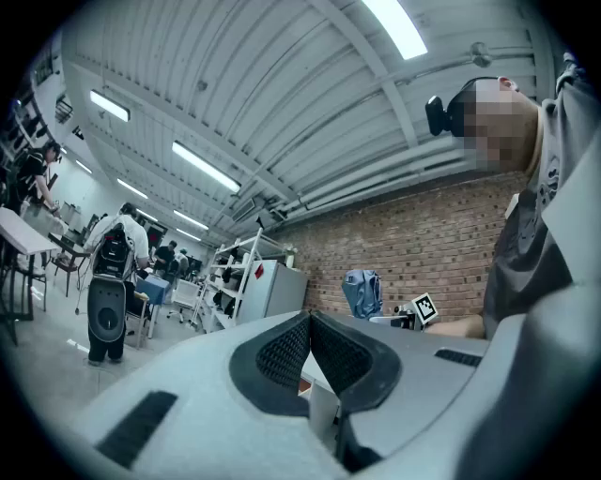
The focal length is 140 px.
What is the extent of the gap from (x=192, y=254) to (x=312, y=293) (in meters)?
6.105

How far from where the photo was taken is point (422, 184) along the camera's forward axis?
124.3 cm

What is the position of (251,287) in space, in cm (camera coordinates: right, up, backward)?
(-63.2, -56.7, -157.2)

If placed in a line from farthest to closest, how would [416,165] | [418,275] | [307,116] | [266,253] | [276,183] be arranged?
[266,253]
[276,183]
[307,116]
[416,165]
[418,275]

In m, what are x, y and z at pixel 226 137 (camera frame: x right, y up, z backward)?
(-1.094, 1.443, -1.588)

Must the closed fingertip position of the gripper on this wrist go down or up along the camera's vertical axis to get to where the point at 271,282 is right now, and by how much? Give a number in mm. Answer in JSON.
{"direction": "down", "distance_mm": 382}

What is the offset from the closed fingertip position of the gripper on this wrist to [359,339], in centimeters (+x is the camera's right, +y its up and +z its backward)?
(2.5, -0.7, 3.8)

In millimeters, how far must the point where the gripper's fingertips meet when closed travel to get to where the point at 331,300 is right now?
1540

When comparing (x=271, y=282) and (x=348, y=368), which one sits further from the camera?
(x=271, y=282)

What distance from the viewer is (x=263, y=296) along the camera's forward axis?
4.386ft

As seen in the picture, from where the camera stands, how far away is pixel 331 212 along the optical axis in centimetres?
210.6

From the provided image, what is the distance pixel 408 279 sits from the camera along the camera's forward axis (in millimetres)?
1039

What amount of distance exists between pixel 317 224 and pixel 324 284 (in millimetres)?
953

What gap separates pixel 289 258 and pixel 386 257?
3.570ft

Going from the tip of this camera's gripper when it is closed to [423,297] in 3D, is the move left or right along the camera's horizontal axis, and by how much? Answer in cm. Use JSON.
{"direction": "right", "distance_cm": 29.8}

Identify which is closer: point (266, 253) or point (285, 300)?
point (285, 300)

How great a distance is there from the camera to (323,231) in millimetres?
2049

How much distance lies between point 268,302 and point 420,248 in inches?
59.58

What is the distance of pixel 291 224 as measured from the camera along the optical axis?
275.1 cm

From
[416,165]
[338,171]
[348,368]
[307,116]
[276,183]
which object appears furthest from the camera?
[276,183]

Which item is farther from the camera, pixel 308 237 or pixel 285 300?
pixel 308 237

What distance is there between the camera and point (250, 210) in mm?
2749

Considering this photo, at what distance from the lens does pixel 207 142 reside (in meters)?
1.460

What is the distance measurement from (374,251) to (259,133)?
1.982m

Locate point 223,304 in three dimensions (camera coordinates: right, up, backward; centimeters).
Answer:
(-151.4, -121.8, -231.8)

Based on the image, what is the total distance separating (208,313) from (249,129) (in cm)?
305.7

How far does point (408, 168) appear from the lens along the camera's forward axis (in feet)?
3.813
